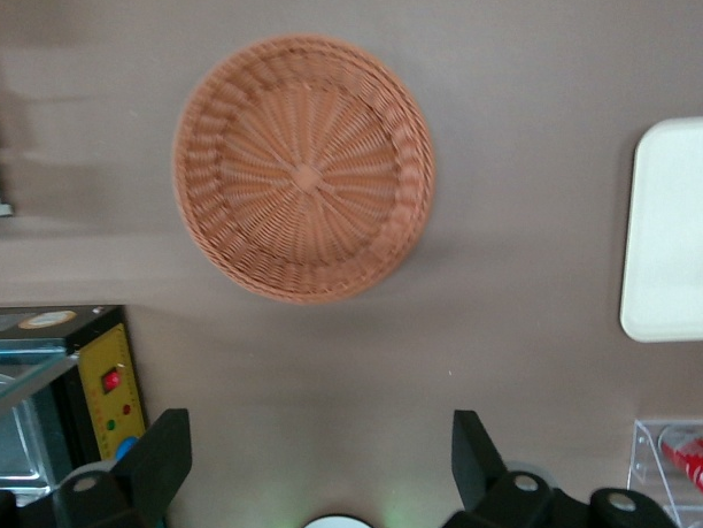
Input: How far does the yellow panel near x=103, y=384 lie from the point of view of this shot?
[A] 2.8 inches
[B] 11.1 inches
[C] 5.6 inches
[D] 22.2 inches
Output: D
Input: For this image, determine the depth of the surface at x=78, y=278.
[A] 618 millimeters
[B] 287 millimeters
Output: A
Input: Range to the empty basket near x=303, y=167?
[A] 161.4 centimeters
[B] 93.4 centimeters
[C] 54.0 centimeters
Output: C
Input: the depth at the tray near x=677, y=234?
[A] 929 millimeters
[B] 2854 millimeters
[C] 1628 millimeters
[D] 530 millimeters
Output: D
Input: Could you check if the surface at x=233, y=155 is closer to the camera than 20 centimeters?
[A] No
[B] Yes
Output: A
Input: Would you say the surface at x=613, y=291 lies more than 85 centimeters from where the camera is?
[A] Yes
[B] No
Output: B
